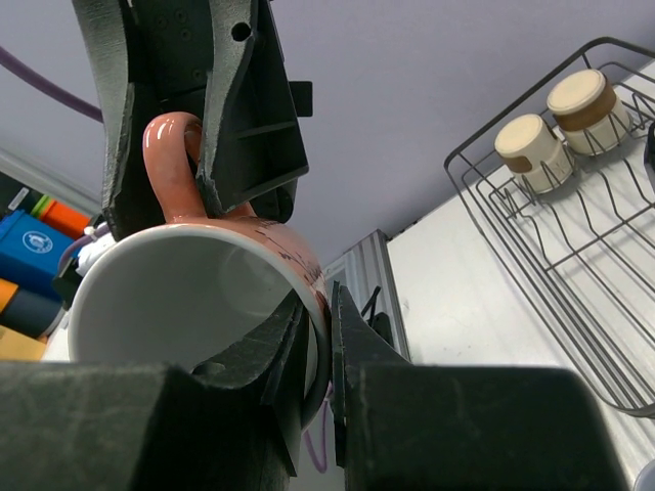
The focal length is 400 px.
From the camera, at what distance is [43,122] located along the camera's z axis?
24.81 inches

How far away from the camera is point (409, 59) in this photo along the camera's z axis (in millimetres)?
582

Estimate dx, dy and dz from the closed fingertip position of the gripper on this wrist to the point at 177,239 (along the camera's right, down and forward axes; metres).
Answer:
(-0.052, -0.020, -0.004)

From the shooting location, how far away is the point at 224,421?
4.3cm

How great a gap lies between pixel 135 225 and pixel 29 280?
10.565 ft

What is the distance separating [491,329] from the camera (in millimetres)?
525

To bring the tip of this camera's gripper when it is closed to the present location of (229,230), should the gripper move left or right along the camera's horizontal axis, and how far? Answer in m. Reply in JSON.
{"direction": "left", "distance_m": 0.026}

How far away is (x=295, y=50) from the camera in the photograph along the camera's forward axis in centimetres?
56.5

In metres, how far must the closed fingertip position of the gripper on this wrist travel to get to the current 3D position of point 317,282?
0.01

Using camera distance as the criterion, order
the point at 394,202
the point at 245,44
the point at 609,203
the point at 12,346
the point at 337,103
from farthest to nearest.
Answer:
the point at 12,346 > the point at 394,202 > the point at 337,103 > the point at 609,203 > the point at 245,44

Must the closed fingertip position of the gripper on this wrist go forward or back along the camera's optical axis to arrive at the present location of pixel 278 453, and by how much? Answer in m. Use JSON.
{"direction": "back", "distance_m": 0.086}

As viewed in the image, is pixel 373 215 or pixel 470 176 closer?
pixel 470 176

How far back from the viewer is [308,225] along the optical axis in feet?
2.58

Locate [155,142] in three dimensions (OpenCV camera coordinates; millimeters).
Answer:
(-59, -33, 131)

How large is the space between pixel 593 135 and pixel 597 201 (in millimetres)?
83

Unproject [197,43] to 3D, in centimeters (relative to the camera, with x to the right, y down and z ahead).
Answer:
(-6.3, -9.1, 18.2)

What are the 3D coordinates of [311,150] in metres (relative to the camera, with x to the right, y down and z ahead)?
(-0.040, -0.155, 0.675)

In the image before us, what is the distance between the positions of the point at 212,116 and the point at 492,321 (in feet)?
1.60

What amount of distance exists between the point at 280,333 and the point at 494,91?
63.9cm

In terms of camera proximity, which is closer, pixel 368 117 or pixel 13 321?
pixel 368 117

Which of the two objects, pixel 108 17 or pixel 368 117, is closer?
pixel 108 17

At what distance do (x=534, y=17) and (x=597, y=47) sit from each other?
0.375 feet

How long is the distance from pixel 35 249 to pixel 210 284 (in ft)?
10.36

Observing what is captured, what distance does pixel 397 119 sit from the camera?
2.113ft

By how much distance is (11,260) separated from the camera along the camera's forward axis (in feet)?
8.41

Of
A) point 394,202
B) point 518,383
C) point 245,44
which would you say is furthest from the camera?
point 394,202

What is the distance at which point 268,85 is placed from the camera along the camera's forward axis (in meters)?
0.18
